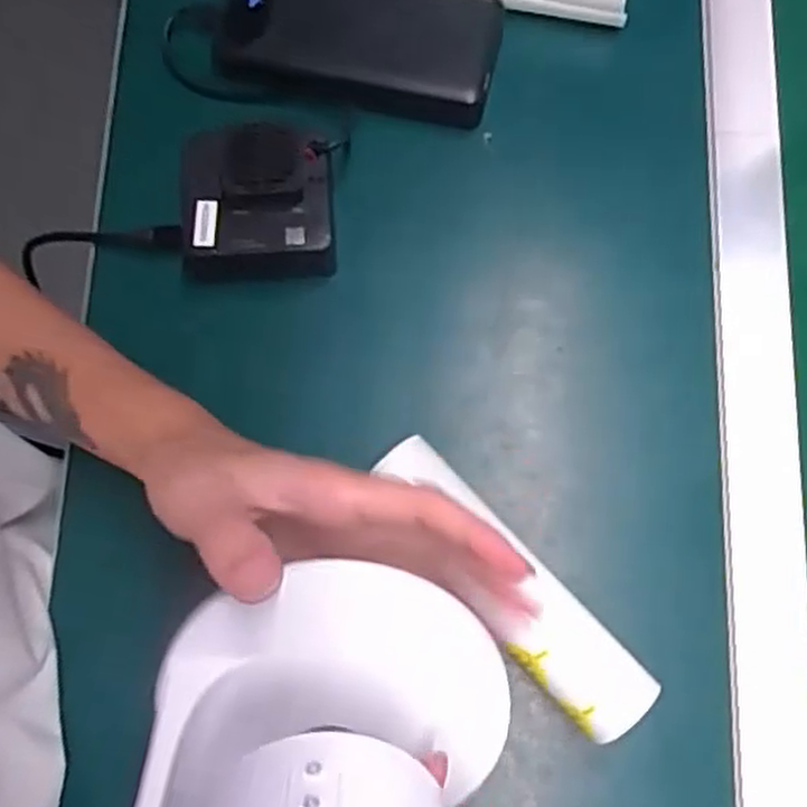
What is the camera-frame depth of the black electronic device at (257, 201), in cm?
44.5
